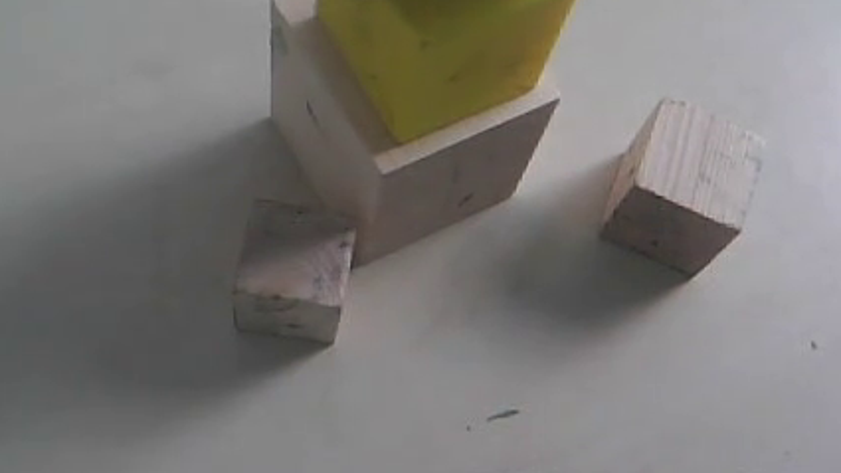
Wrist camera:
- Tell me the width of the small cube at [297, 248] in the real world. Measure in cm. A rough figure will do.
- 4 centimetres
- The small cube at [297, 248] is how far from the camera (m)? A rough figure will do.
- 0.36 metres
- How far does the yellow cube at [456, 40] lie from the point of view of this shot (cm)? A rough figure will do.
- 30 centimetres
